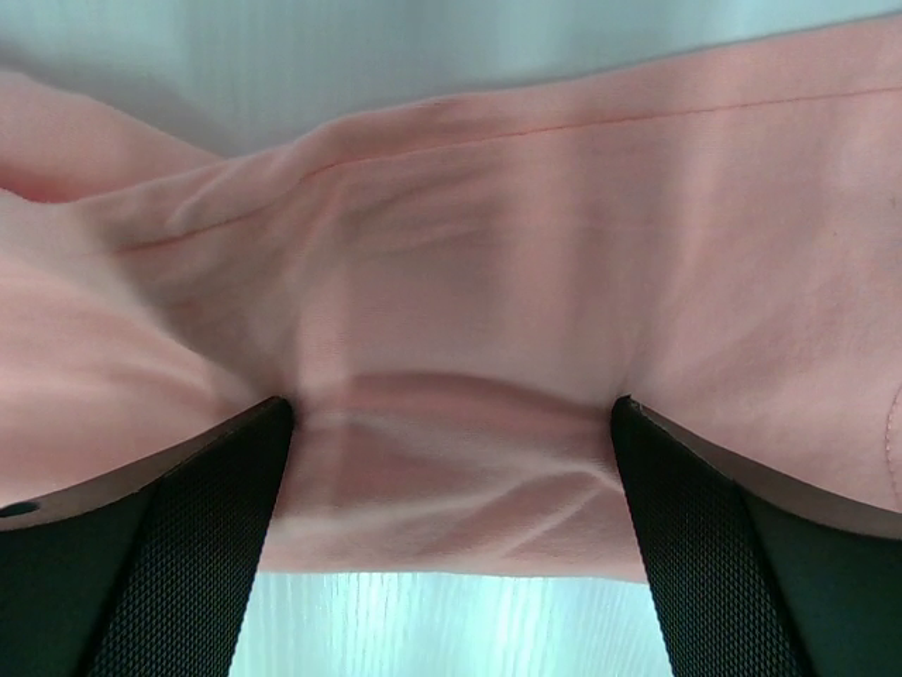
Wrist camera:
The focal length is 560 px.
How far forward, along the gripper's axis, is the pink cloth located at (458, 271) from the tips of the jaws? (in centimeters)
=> 1.8 centimeters
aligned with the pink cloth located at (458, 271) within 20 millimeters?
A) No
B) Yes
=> A
